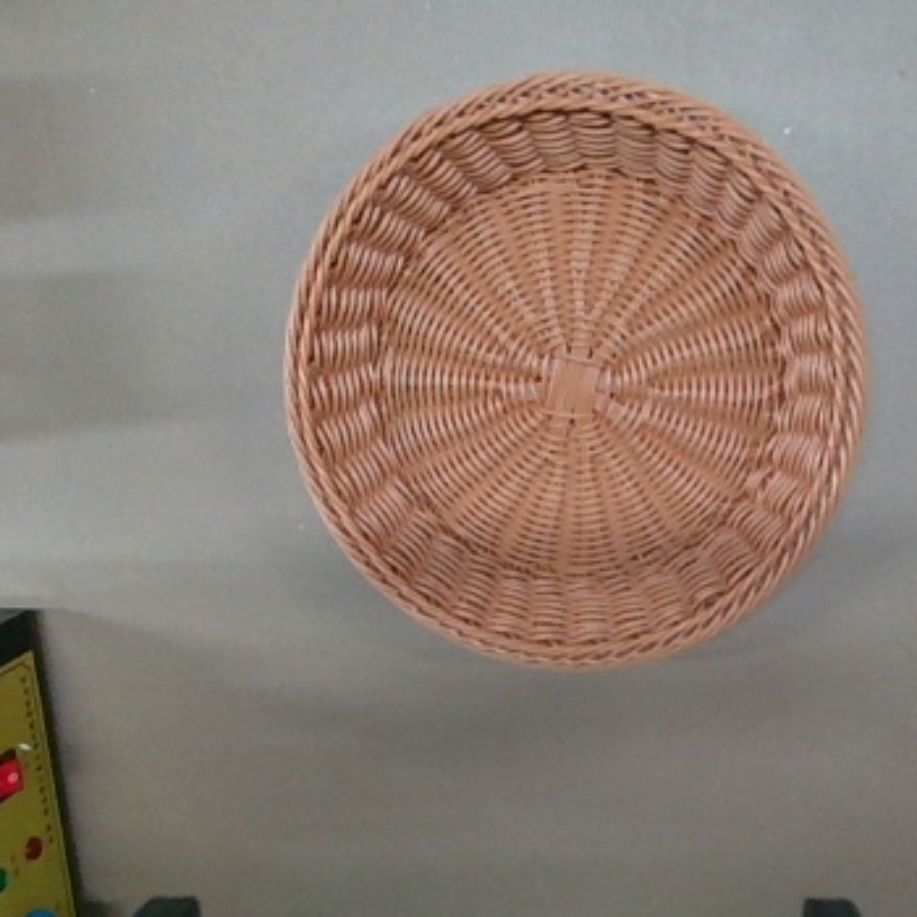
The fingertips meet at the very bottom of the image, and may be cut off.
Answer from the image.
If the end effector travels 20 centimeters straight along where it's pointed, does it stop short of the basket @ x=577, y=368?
yes
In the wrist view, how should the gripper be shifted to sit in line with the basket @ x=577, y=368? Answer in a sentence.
Aiming the tool tip at the basket @ x=577, y=368 without moving forward requires 1.0 centimeters to the right and 10.6 centimeters up.
